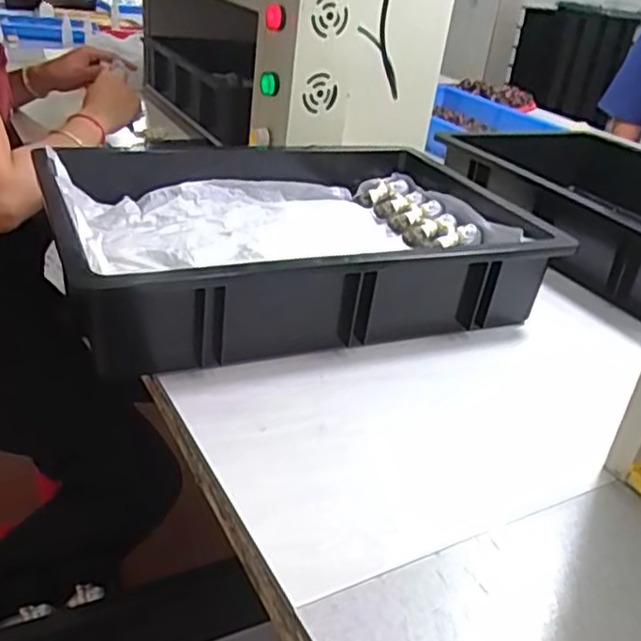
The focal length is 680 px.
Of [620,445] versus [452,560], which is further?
[620,445]

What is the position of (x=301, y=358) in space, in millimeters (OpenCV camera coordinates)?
(-16, 32, 568)

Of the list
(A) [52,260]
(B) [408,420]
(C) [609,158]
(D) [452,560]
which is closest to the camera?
(D) [452,560]

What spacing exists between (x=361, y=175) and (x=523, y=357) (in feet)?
1.071

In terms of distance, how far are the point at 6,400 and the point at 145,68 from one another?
2.309 feet

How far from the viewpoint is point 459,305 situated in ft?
2.030

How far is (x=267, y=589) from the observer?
14.90 inches

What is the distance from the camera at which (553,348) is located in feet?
2.138

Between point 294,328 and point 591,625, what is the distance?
293mm

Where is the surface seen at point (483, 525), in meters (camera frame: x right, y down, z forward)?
(0.102, 0.129, 0.428)

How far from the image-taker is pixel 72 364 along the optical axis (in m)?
0.951

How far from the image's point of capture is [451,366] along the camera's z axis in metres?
0.598

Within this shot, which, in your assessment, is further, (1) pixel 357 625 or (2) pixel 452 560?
(2) pixel 452 560

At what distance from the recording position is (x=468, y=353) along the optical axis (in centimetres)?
61.7

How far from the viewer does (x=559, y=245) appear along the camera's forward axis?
0.618 metres

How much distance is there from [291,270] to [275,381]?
0.306 ft

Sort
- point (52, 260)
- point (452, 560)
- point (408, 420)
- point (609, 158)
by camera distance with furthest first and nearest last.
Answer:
point (609, 158)
point (52, 260)
point (408, 420)
point (452, 560)

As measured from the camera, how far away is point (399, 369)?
22.67 inches

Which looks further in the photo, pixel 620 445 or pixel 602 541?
pixel 620 445

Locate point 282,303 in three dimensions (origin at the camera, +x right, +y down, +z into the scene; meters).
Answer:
(-0.029, -0.013, 0.523)

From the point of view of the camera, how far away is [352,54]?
2.795ft

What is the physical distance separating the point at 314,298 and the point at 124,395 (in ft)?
1.716

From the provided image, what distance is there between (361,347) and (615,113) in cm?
139.7
